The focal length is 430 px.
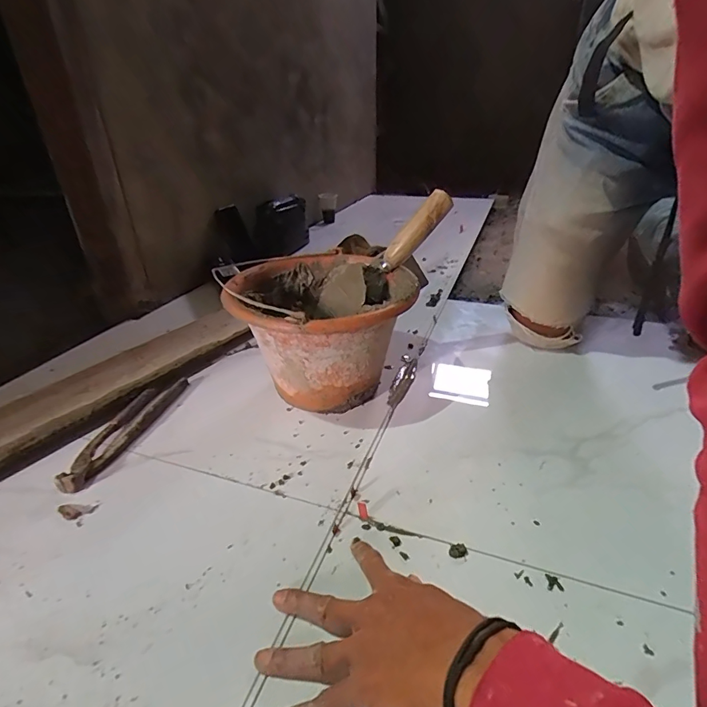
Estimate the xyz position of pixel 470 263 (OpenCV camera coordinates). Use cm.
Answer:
(32.6, -25.1, 120.8)

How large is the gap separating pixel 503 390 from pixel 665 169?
341 millimetres

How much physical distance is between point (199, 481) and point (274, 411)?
0.144 m

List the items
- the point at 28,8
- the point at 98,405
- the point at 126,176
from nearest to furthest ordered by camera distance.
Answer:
the point at 28,8
the point at 98,405
the point at 126,176

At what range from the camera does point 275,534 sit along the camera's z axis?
0.429 metres

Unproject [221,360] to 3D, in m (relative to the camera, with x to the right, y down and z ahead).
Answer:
(-0.223, 0.012, 0.733)

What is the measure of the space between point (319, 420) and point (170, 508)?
0.679 ft

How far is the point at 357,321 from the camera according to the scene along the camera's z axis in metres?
0.488

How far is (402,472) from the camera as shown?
1.637 feet

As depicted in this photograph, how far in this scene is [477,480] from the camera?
0.483 meters

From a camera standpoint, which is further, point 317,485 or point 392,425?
point 392,425

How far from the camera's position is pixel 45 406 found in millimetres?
606

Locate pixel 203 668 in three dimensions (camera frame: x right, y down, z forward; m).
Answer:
(-0.114, 0.238, 0.327)

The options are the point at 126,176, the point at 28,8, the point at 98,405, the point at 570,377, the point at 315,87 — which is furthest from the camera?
the point at 315,87

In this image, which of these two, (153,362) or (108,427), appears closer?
(108,427)

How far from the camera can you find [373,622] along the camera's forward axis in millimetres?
290

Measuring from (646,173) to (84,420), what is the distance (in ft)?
2.503

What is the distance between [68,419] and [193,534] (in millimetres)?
267

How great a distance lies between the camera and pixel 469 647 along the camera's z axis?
0.763 feet

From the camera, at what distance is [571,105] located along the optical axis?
1.690ft

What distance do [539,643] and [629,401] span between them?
0.483 metres

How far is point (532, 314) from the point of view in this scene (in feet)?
2.256
